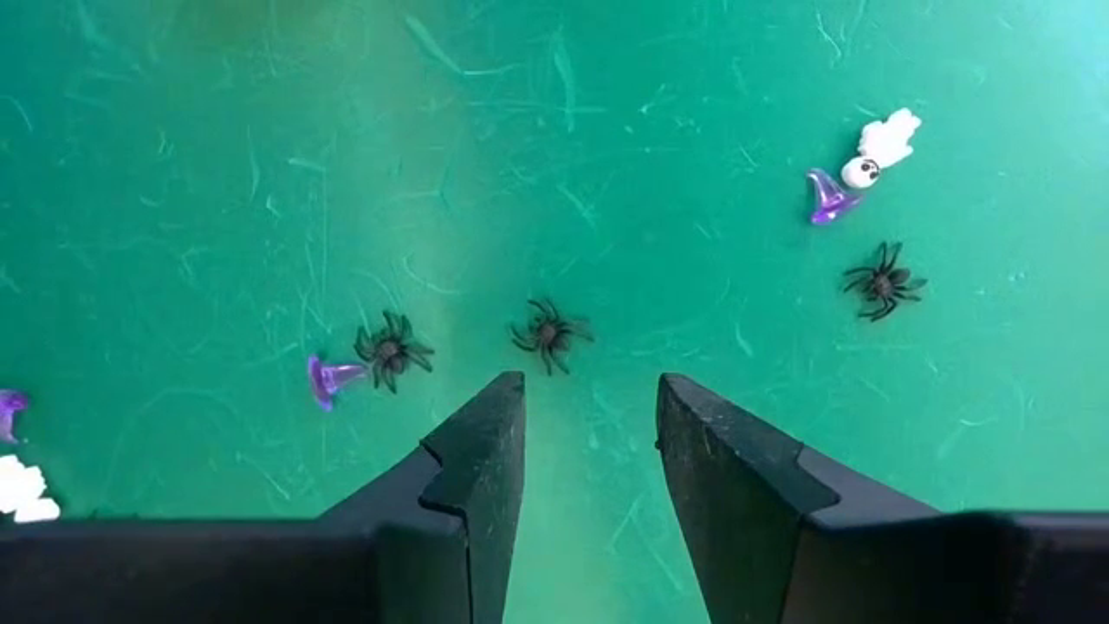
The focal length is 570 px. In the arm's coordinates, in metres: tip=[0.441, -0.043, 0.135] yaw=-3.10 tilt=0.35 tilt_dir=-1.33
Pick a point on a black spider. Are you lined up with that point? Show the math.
Black spider: pixel (546, 333)
Where the gripper would land: (598, 350)
Error right in the picture ≈ -0.023 m
Error up in the picture ≈ 0.007 m
Picture right, in the arm's axes = (cos(yaw), sin(yaw)) = (cos(-3.10), sin(-3.10)) = (-0.999, -0.042)
Picture up, in the arm's axes = (-sin(yaw), cos(yaw)) = (0.042, -0.999)
Move = error right * picture right + error up * picture up = -0.023 * (-0.999, -0.042) + 0.007 * (0.042, -0.999) = (0.023, -0.006) m
Target = tip + move = (0.441, -0.043) + (0.023, -0.006) = (0.464, -0.049) m
Length of the move = sqrt(0.023^2 + (-0.006)^2) = 0.024 m
Lined up (within 0.02 m)? 0.024 >= 0.02, so no
